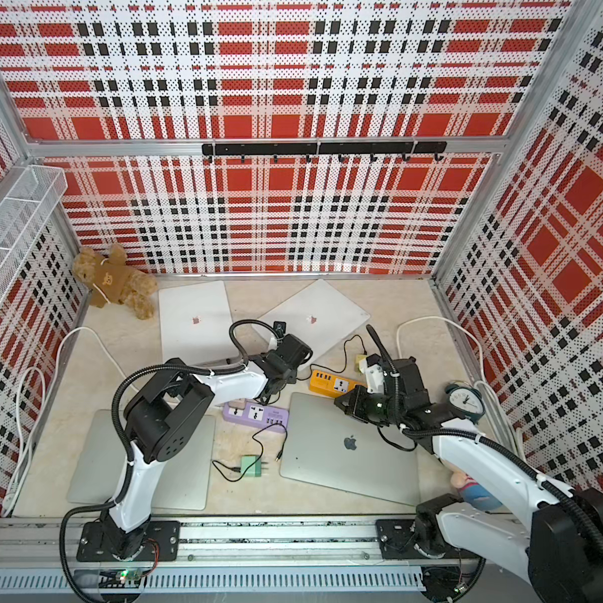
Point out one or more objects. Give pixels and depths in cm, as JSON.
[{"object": "brown teddy bear", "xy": [109, 278], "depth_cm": 111.7}]
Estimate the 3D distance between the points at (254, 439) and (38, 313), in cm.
66.5
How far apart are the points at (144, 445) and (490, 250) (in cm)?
102.0
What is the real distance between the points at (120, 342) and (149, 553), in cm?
54.8
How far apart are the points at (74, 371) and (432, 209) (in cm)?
112.8
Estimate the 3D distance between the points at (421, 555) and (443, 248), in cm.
87.4
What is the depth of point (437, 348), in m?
1.057
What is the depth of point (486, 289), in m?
1.042
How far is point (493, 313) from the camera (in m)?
1.014
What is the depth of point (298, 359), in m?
0.780
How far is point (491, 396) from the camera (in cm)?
100.4
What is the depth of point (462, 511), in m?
0.621
